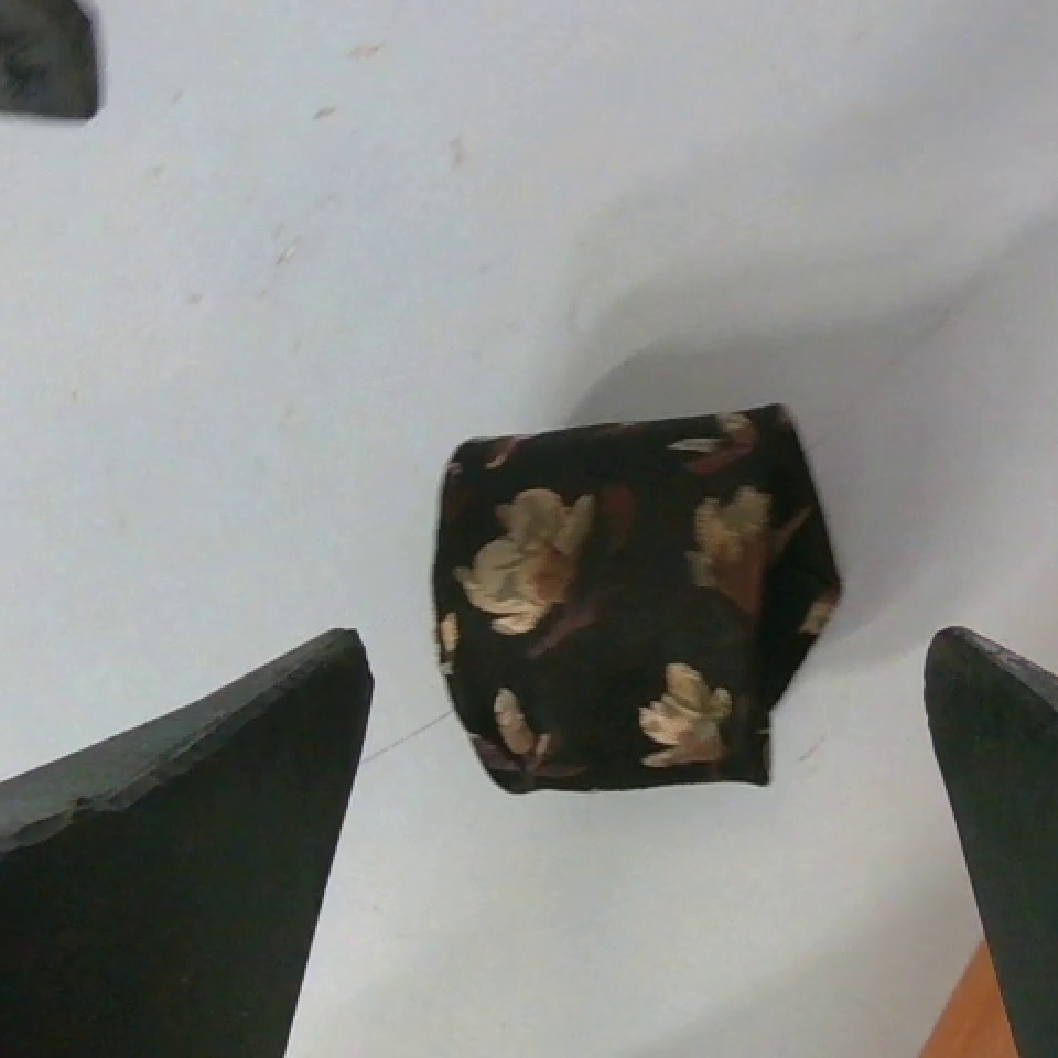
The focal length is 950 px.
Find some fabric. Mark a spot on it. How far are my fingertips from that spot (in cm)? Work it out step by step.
Where the fingertips would meet: pixel (640, 645), depth ≈ 14.9 cm
Fabric: pixel (633, 545), depth ≈ 19.4 cm
Forward = object depth - fingertip depth = 19.4 - 14.9 = 4.5 cm
Right of the fingertips ≈ -0.2 cm
Down from the fingertips ≈ -1.5 cm
Total distance = √(forward² + right² + down²) = √(4.5² + (-0.2)² + (-1.5)²) = 4.7 cm
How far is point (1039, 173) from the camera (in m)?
0.24
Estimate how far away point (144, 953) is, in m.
0.08
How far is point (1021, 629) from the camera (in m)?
0.26
